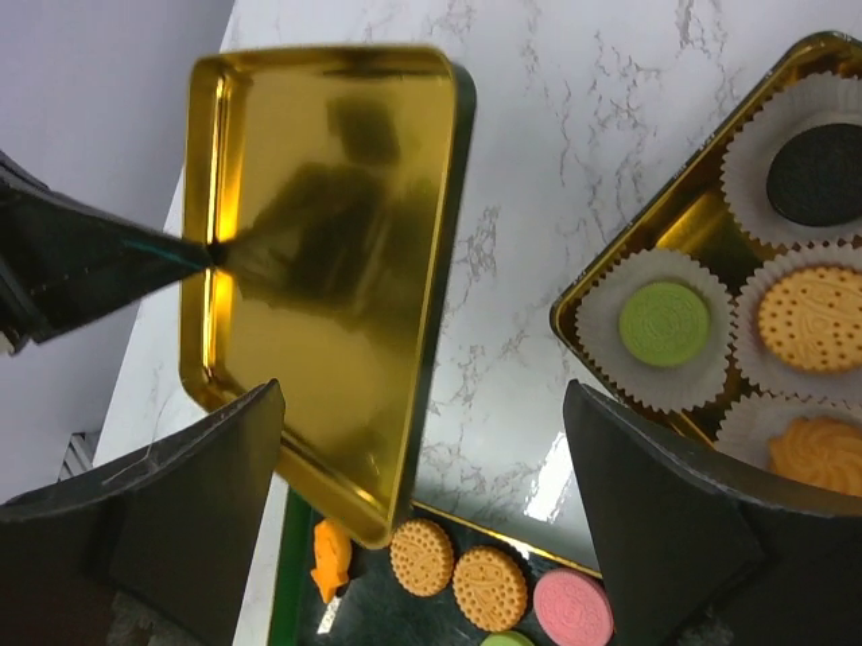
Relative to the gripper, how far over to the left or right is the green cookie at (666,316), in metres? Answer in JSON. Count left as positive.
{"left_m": -0.126}

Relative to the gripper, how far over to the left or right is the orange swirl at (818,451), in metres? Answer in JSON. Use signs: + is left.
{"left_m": -0.171}

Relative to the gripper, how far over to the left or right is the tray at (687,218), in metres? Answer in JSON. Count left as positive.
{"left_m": -0.136}

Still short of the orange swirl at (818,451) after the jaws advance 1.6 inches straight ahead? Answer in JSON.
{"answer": false}

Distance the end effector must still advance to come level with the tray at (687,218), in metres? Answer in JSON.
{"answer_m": 0.134}

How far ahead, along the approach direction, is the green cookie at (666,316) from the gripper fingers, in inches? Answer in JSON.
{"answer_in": 3.9}

